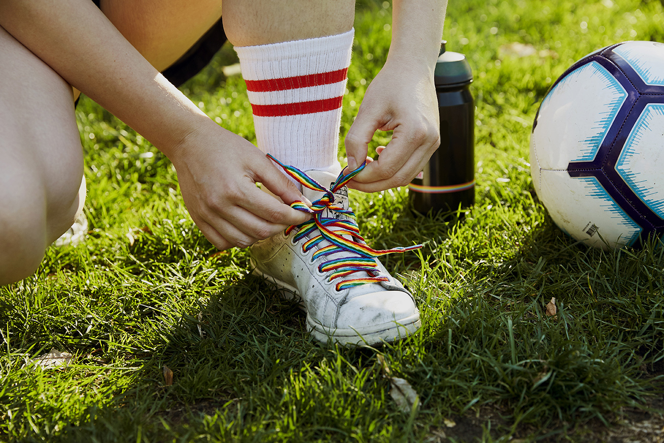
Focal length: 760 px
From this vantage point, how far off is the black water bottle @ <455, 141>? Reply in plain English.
Roughly 35.4in from the viewpoint.
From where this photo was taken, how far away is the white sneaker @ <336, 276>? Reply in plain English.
The white sneaker @ <336, 276> sits about 28.8in away.
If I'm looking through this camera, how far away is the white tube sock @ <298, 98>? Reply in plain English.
It's roughly 29.2in from the lens.
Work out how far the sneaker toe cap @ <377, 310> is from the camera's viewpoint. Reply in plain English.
I'd estimate 27.6in.
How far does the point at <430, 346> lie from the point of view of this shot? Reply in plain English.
27.8in, roughly.
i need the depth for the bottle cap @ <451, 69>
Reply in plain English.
34.6in or so.
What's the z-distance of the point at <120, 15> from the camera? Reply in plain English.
Depth: 32.2in.
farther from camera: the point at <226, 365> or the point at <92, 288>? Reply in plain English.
The more distant is the point at <92, 288>.
